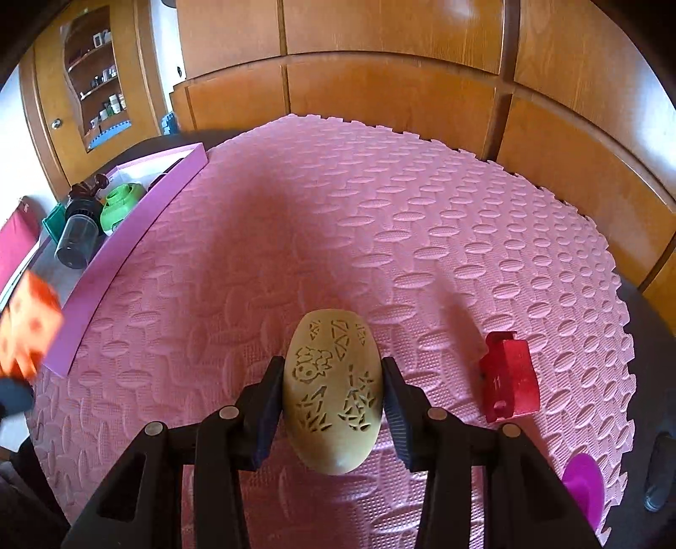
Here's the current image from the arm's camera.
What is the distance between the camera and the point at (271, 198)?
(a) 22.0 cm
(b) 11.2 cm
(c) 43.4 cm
a
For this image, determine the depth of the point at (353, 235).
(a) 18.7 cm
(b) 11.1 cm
a
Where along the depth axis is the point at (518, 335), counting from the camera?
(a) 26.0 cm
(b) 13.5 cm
b
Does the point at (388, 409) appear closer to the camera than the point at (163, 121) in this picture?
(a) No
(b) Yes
b
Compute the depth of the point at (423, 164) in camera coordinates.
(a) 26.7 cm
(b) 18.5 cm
a
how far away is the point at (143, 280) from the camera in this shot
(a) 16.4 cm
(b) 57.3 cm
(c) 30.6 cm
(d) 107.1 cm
a
